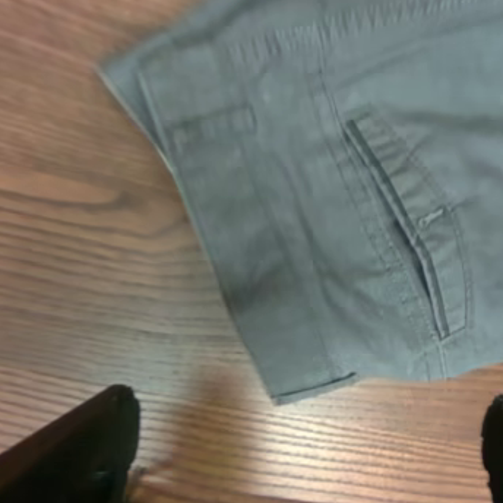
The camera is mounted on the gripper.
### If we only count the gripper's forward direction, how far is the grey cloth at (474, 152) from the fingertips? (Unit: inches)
About 8.4 in, forward only.

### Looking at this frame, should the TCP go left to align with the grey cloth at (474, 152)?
no

